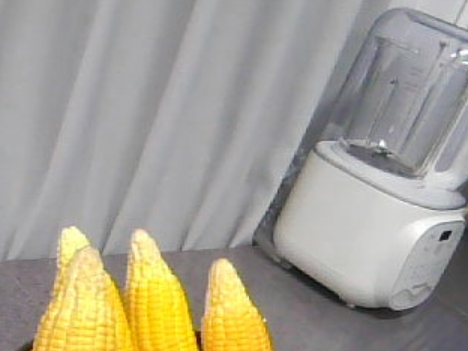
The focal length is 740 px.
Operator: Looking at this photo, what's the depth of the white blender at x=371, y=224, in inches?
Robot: About 36.5 in.
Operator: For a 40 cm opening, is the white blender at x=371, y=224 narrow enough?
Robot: Yes.
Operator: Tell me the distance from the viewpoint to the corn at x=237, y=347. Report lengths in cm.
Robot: About 35.7 cm.
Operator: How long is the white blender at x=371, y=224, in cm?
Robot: About 35.6 cm.
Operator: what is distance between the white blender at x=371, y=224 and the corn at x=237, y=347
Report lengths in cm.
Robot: About 61.2 cm.
